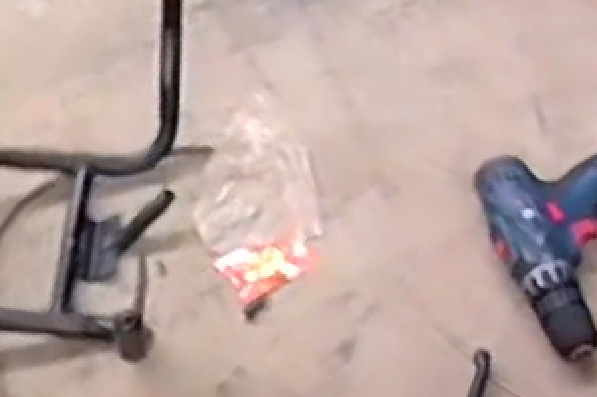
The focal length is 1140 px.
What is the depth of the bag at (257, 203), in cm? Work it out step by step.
Opposite edges: (253, 94), (252, 312)
Real size ≈ 19.2 cm
Apparent size = √((253 - 252)² + (312 - 94)²) = 218 px
Depth = focal length · real size / apparent size = 1140 · 19.2 / 218 = 100.4 cm
